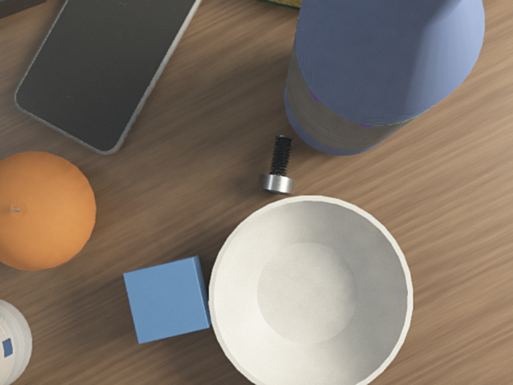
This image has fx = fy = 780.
Estimate how far from the lens the bolt seen at [278, 169] is. In centimeters, please. Answer: Roughly 48.8 cm.
does the camera sit more than 100 cm from the bowl seen at [310, 294] Answer: Nope.
Estimate depth: the cube seen at [167, 299]. In centimeters, please. Answer: Looks like 46.0 cm.
Estimate depth: the spot at [232, 287]. In centimeters, please. Answer: The camera is 48.4 cm from the spot at [232, 287].
what's the real distance the bowl seen at [310, 294] to the cube seen at [167, 299]
In centimeters, please. Answer: approx 9.4 cm
